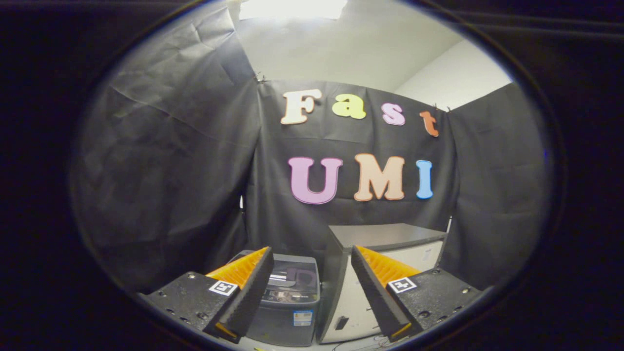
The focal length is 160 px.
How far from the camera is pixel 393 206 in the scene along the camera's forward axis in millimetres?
846

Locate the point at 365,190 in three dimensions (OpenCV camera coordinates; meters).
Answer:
(0.266, 0.052, 0.843)

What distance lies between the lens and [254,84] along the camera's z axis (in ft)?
2.571

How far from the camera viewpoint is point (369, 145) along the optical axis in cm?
89.2

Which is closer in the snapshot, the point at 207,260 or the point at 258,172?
the point at 207,260

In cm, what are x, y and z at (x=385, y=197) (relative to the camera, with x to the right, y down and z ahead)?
(39.0, 9.8, 84.5)

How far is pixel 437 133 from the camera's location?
3.059 ft

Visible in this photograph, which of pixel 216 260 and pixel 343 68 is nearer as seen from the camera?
pixel 216 260

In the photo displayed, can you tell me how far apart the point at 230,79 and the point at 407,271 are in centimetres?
90.1

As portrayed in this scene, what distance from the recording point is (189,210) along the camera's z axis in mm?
378

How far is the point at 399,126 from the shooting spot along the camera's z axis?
0.924 meters

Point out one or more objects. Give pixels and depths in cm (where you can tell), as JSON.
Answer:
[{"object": "small grey top-loading washing machine", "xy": [290, 297], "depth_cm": 35.0}, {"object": "cable", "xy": [339, 344]}]

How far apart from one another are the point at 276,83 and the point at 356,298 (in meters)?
1.427

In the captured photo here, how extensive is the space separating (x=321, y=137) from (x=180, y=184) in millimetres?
767

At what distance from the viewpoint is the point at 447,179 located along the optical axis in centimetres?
86.6

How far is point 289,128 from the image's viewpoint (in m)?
0.906

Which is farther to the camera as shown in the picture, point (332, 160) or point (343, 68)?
point (343, 68)

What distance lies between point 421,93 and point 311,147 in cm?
185.7
